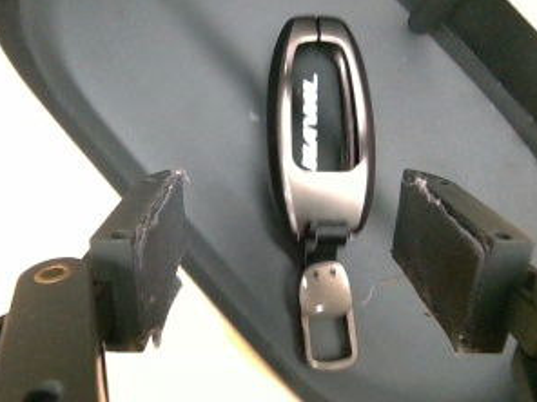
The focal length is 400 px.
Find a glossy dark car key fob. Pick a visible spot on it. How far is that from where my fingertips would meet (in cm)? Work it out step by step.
Where the fingertips would meet: pixel (290, 207), depth ≈ 11.2 cm
Glossy dark car key fob: pixel (320, 107), depth ≈ 14.9 cm
Forward = object depth − fingertip depth = 14.9 − 11.2 = 3.7 cm
Right of the fingertips ≈ 1.4 cm
Down from the fingertips ≈ -3.5 cm
Total distance = √(forward² + right² + down²) = √(3.7² + 1.4² + (-3.5)²) = 5.3 cm
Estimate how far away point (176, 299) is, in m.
0.157
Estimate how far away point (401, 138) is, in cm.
16.9
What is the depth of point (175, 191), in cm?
9.4
